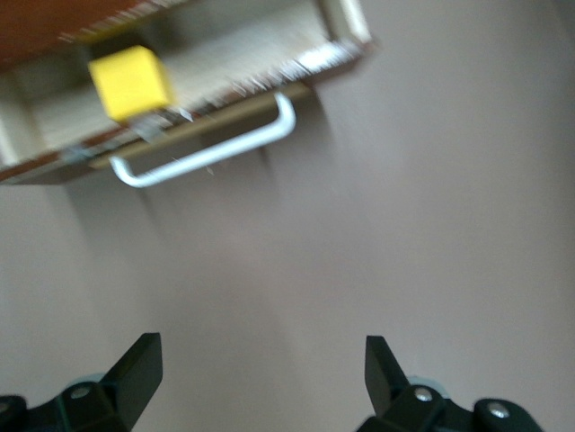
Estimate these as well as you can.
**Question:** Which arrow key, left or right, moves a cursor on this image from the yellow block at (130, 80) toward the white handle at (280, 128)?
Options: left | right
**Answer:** right

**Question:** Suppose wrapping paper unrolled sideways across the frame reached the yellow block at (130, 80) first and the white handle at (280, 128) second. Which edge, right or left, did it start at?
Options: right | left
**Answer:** left

